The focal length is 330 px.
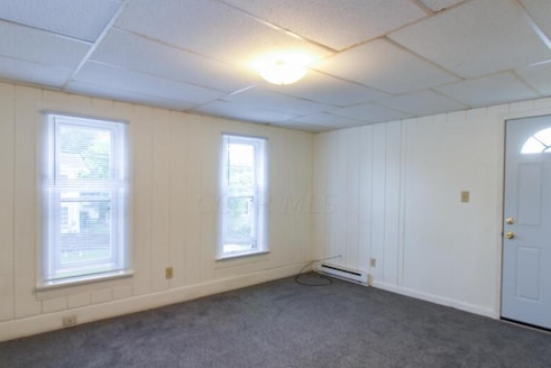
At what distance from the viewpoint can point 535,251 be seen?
10.8ft

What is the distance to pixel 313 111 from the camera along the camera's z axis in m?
3.87

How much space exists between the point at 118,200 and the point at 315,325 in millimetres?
2387

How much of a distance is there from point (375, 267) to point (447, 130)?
77.1 inches

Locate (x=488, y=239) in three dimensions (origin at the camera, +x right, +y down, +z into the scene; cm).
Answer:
(228, 60, 358)

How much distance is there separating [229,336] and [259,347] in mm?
344

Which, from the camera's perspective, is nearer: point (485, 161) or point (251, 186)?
point (485, 161)

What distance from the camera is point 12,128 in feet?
9.30

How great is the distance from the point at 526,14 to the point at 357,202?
3230mm

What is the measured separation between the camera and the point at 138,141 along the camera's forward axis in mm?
3528

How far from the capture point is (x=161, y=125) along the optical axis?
370 cm

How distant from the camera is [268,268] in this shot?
187 inches

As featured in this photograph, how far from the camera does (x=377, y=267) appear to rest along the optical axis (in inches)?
177

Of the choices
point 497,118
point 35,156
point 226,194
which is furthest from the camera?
point 226,194

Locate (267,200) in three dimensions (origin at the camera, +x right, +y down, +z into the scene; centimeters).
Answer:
(-12, 24, 477)

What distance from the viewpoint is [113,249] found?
3.40 meters

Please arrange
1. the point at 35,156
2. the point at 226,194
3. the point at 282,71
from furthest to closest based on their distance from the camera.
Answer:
the point at 226,194
the point at 35,156
the point at 282,71

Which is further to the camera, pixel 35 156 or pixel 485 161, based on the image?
pixel 485 161

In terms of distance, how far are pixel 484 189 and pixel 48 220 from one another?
440cm

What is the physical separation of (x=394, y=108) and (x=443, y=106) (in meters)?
0.49

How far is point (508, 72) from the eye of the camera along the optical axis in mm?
2586

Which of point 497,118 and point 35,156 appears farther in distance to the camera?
point 497,118

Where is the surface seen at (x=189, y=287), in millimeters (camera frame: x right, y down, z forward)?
(-1038, 1248, 3868)
